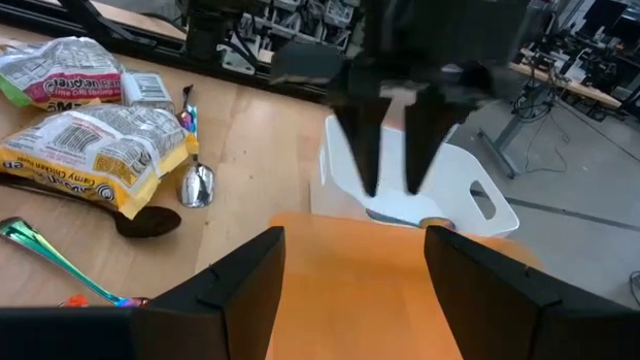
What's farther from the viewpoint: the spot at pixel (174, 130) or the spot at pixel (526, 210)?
spot at pixel (526, 210)
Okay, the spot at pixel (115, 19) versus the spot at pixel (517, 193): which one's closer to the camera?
spot at pixel (115, 19)
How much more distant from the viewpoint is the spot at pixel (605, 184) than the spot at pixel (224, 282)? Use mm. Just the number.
3141
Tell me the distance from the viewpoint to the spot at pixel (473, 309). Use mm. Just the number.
78
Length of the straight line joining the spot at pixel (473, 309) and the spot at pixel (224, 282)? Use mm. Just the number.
58
